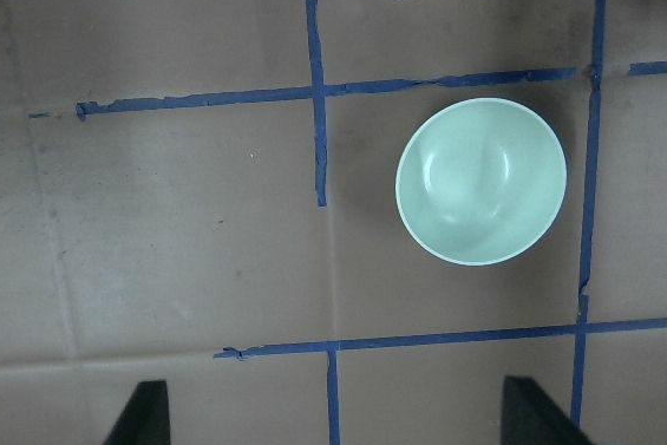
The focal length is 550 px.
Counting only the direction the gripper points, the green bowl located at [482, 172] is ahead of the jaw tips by 32.5 cm.
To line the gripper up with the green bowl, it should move 15.4 cm right and 4.6 cm up.
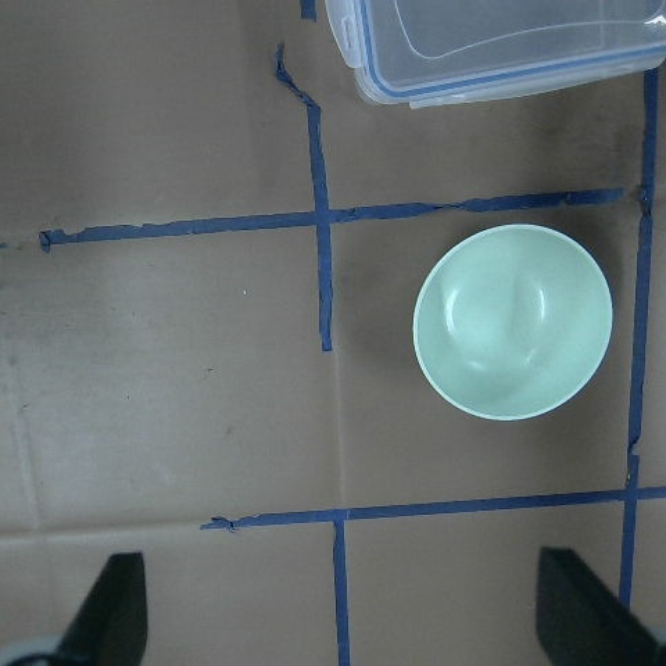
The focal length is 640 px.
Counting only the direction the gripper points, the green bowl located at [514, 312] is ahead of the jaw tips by 32.8 cm.
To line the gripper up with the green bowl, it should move 15.5 cm right and 4.3 cm up.
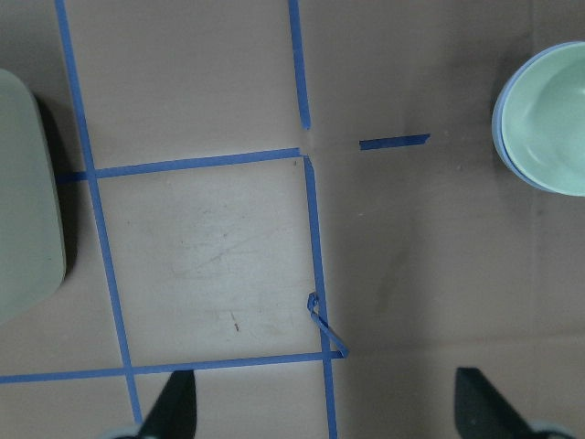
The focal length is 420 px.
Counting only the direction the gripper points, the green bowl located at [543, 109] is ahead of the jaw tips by 27.9 cm.
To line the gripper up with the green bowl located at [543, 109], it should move 23.8 cm right and 14.1 cm up.
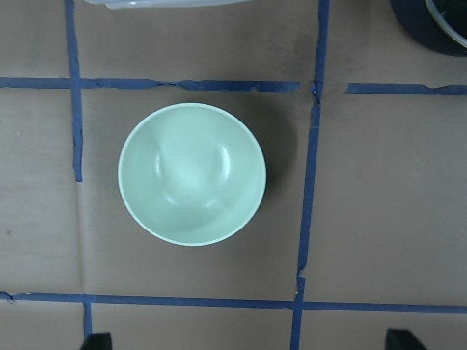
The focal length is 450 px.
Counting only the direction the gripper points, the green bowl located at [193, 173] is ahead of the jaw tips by 30.3 cm.
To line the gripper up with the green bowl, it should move 3.4 cm left and 3.8 cm up.
